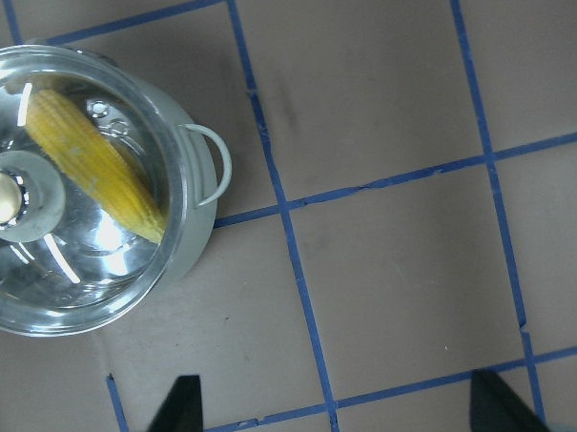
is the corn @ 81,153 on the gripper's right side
No
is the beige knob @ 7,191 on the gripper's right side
No
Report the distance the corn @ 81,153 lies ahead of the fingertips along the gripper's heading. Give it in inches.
10 inches
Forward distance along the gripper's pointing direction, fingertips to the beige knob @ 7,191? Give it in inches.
6 inches
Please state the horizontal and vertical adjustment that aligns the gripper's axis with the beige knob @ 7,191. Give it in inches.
Left by 9 inches, then up by 3 inches
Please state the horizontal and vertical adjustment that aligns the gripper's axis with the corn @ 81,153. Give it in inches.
Left by 8 inches, then up by 4 inches
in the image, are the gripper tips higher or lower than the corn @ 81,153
Lower
